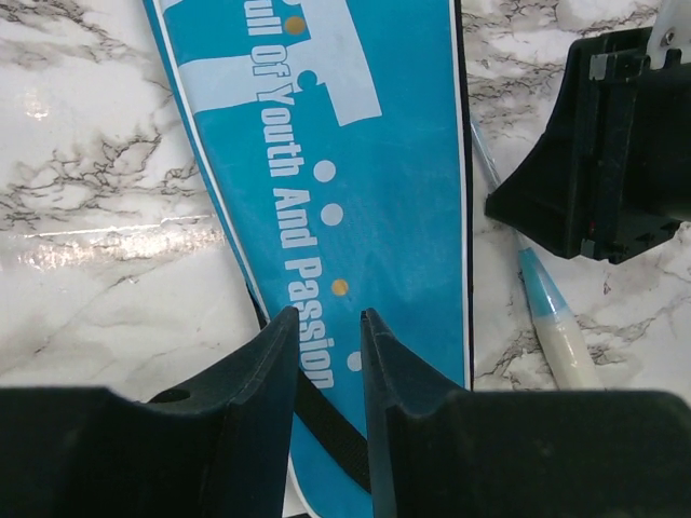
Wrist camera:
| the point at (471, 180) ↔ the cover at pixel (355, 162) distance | 66mm |
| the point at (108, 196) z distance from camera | 230mm |
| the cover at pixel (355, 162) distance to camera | 224mm |
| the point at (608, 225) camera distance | 187mm |
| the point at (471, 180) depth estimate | 236mm |
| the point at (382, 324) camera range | 128mm |
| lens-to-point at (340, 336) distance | 215mm |
